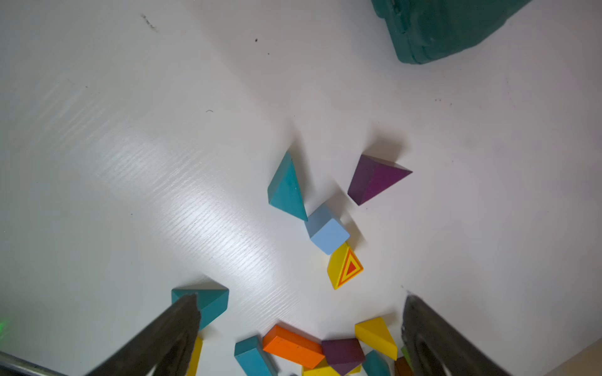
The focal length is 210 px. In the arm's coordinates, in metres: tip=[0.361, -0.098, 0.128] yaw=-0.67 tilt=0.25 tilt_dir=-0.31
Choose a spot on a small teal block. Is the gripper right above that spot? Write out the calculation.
Small teal block: pixel (256, 362)
Spot straight below the gripper: (275, 208)
Error right in the image ~ -0.033 m
Error up in the image ~ -0.213 m
Image right, in the arm's axes = (cos(yaw), sin(yaw)) = (cos(-0.67), sin(-0.67)) = (0.784, -0.621)
Image up, in the arm's axes = (-sin(yaw), cos(yaw)) = (0.621, 0.784)
Move = error right * image right + error up * image up = -0.033 * (0.784, -0.621) + (-0.213) * (0.621, 0.784) = (-0.158, -0.146) m
Goal = tip + move = (0.361, -0.098) + (-0.158, -0.146) = (0.203, -0.244) m
Length of the move = sqrt((-0.158)**2 + (-0.146)**2) = 0.215 m
Lined up (within 0.02 m)? 0.215 >= 0.02, so no
